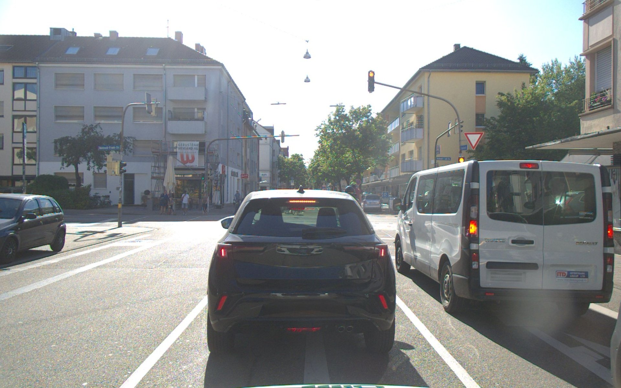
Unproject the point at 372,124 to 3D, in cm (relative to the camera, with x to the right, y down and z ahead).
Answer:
(615, -678, 5617)

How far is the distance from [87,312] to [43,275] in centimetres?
374

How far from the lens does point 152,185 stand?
46.6m

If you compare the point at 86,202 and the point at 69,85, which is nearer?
the point at 86,202

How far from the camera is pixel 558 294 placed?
608cm

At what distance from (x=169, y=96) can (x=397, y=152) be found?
29.6 meters

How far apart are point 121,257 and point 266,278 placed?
892cm

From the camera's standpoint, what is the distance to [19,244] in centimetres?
1158

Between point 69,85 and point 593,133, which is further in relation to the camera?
point 69,85

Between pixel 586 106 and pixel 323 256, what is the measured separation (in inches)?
552

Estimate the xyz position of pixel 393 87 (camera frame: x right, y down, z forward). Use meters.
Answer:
(3.31, -4.19, 22.27)

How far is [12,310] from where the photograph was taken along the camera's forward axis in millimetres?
6773

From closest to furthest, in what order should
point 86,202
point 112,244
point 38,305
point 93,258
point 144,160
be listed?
point 38,305 → point 93,258 → point 112,244 → point 86,202 → point 144,160

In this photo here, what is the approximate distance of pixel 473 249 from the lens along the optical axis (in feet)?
20.5

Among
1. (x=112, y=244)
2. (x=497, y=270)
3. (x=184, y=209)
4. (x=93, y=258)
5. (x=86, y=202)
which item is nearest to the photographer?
(x=497, y=270)

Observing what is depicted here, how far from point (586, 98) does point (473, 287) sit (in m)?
11.7

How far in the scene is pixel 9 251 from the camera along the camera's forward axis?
11.4m

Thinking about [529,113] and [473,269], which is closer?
[473,269]

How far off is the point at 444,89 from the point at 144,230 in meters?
33.2

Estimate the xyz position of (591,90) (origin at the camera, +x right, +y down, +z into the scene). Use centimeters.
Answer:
(813, -282, 1541)

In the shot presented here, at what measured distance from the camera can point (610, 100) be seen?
47.1 ft

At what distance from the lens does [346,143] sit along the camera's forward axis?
53.6 metres

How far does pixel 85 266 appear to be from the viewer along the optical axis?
36.1 feet
